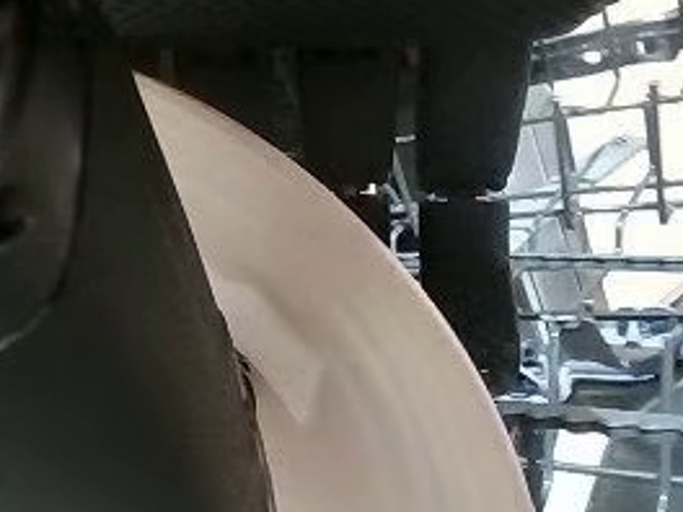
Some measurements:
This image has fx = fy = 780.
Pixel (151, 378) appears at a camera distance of 6.6 cm.
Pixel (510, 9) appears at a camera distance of 7.6 cm.
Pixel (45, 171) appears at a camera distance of 5.3 cm.
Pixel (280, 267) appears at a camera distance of 11.1 cm.
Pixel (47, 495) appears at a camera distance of 6.6 cm.
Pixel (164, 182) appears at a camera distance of 6.7 cm.
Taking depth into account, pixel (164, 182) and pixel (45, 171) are 1.4 cm apart.
